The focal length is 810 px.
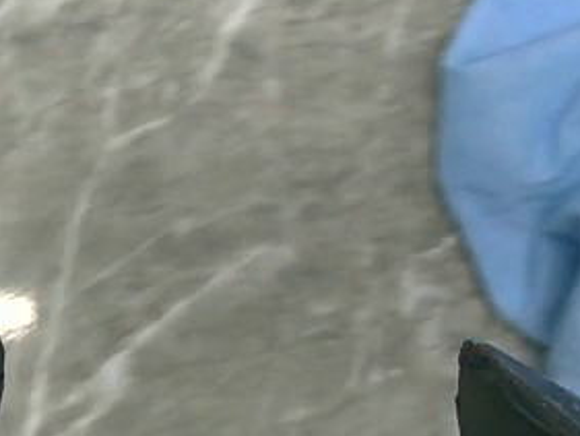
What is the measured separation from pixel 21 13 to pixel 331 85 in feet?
0.451

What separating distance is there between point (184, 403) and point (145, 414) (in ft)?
0.053

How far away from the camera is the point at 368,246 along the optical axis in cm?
35.9

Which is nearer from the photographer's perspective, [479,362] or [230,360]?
[479,362]

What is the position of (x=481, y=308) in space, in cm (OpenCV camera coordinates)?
(8.7, 4.2, 36.9)

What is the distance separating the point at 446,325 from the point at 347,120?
4.01 inches

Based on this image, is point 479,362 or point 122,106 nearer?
point 479,362

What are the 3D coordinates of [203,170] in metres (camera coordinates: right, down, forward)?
(-0.037, -0.020, 0.344)

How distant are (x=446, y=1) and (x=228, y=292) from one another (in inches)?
7.15

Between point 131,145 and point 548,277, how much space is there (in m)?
0.188

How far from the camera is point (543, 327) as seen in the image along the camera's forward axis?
0.353 meters

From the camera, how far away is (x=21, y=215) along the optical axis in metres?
0.318

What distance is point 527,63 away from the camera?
0.350m

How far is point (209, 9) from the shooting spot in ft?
1.187

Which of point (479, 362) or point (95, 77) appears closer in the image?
point (479, 362)

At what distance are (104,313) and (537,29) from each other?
23.2cm

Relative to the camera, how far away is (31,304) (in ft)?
1.023

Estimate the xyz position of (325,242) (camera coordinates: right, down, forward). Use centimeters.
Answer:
(1.5, 1.1, 35.3)

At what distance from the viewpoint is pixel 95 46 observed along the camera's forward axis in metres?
0.342

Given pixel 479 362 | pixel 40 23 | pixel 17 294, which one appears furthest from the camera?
pixel 40 23

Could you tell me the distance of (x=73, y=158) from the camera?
32.9 centimetres

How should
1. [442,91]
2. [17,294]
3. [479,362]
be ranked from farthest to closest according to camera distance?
[442,91], [17,294], [479,362]

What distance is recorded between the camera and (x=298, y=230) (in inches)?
13.82
